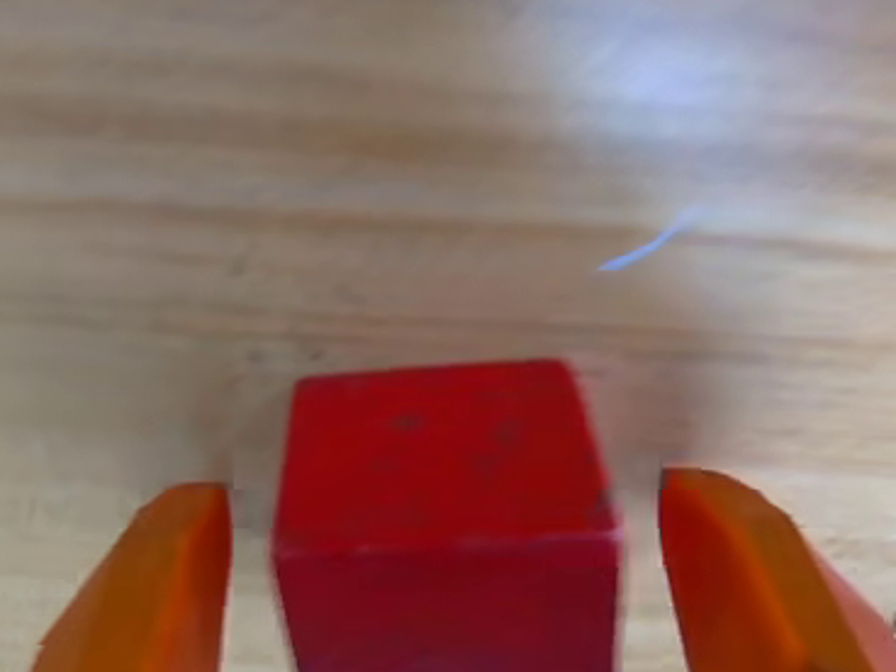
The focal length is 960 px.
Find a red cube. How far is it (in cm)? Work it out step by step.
Location: (439, 476)
Opposite edges: (277, 572), (619, 548)
Size in pixels = √((619 − 277)² + (572 − 548)²) = 343 px
True size ≈ 3.9 cm
Distance from the camera = focal length × true size / size in pixels = 960 × 3.9 / 343 = 10.9 cm
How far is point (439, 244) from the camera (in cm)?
12.8
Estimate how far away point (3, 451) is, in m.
0.148
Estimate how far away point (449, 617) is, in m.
0.112
